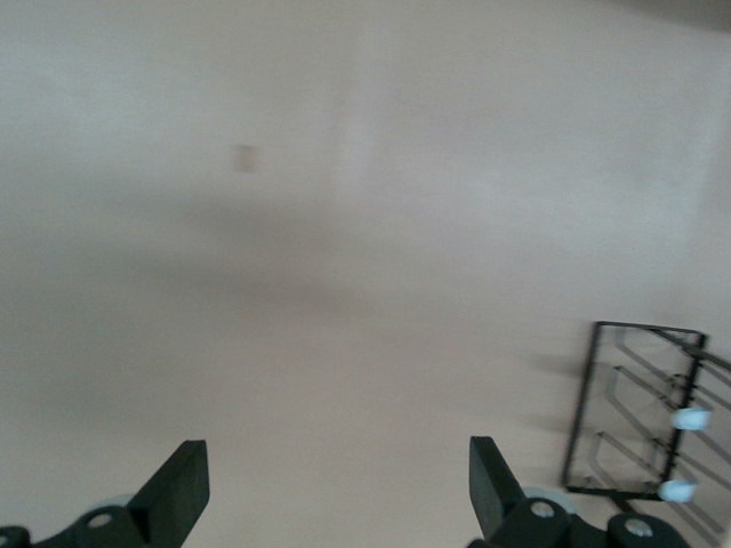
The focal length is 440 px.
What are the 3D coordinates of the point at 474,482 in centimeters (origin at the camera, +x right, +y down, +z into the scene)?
(3.4, 6.6, 14.4)

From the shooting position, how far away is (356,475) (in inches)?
22.49

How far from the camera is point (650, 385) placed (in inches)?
21.30

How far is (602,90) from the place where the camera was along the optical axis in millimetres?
476

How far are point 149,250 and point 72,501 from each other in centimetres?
36.4

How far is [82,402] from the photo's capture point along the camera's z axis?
0.555 metres

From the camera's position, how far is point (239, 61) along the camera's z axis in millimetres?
474

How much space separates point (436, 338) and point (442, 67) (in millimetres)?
305

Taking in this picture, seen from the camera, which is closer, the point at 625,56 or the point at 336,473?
the point at 625,56

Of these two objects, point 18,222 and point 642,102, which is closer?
point 642,102

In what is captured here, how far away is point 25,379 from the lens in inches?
21.63

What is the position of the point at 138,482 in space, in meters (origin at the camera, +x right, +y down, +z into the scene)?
(-0.303, 0.268, 0.577)

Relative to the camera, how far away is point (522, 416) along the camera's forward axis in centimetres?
55.2

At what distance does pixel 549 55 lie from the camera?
0.470m

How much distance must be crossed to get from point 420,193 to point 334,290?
150mm

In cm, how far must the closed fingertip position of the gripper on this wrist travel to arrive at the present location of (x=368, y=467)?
44.3

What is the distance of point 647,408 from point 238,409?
1.680 feet

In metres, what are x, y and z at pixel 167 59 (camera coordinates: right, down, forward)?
(-0.218, -0.237, 0.474)

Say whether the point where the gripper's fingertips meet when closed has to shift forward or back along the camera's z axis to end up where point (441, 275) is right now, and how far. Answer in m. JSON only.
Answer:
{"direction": "forward", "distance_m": 0.354}

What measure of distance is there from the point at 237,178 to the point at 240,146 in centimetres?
3.5

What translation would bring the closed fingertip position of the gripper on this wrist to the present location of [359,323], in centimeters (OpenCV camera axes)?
(-0.1, -0.9, 36.7)

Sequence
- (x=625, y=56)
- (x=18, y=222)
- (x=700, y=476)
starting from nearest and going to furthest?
(x=625, y=56) < (x=18, y=222) < (x=700, y=476)

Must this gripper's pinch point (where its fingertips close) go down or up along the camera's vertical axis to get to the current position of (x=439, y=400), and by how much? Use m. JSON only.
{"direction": "down", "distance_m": 0.088}

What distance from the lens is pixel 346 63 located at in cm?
47.3

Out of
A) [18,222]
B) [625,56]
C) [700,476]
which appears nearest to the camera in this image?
[625,56]

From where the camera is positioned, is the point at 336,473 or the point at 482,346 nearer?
the point at 482,346

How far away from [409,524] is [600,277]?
1.311ft
